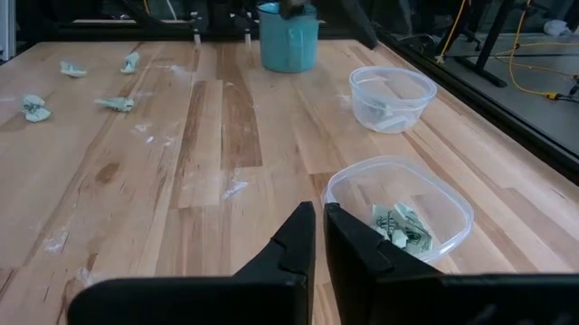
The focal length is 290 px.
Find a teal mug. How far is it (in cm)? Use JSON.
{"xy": [288, 36], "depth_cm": 46.4}
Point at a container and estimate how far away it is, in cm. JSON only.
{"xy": [393, 90], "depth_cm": 40.1}
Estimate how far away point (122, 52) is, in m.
0.56
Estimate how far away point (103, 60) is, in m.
0.52
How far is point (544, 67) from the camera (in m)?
2.88
